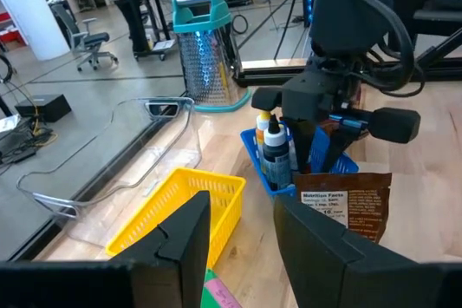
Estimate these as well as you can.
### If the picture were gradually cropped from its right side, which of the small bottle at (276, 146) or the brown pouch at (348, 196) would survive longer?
the small bottle

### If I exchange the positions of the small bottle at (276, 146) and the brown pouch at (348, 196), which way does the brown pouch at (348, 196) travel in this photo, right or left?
left

